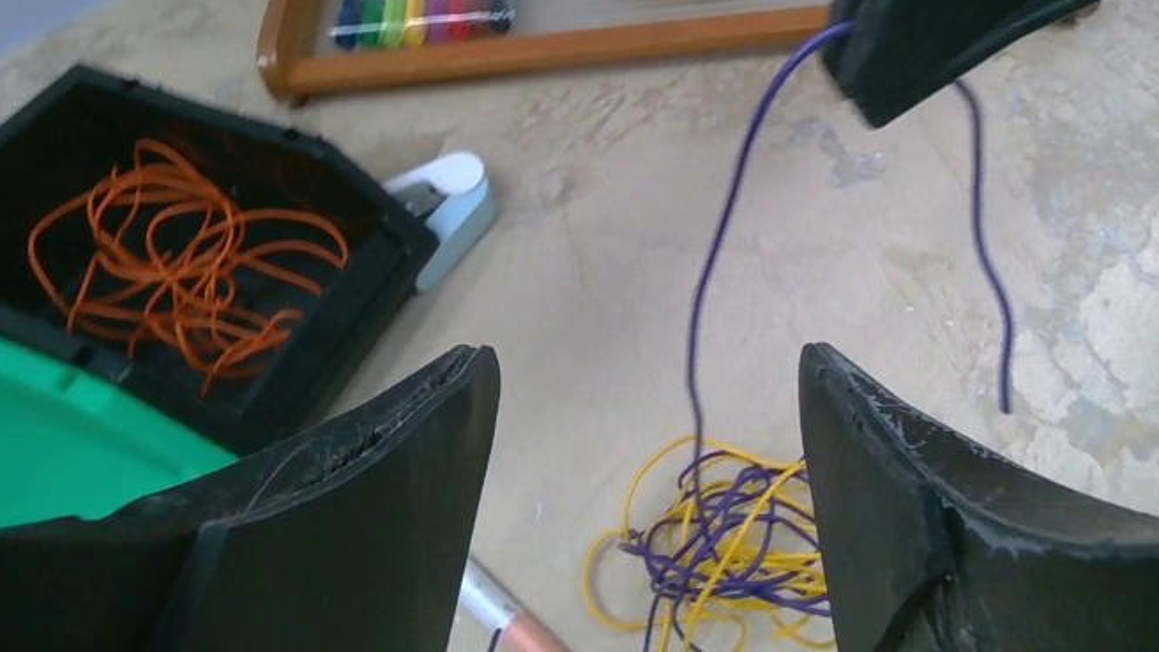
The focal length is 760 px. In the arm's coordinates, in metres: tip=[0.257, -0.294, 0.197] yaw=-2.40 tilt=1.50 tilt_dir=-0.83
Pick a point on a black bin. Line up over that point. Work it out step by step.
Black bin: pixel (57, 147)
Spot straight below the gripper: (678, 592)
Gap right in the picture ≈ -0.281 m
Gap up in the picture ≈ 0.171 m
Picture right, in the arm's axes = (cos(yaw), sin(yaw)) = (cos(-2.40), sin(-2.40)) = (-0.737, -0.675)
Picture up, in the arm's axes = (-sin(yaw), cos(yaw)) = (0.675, -0.737)
Move = gap right × picture right + gap up × picture up = -0.281 × (-0.737, -0.675) + 0.171 × (0.675, -0.737) = (0.323, 0.064) m
Target = tip + move = (0.257, -0.294) + (0.323, 0.064) = (0.580, -0.230) m
Length of the move = √(0.323² + 0.064²) = 0.329 m
Lined up before the move (within 0.02 m)? 0.329 ≥ 0.02, so no
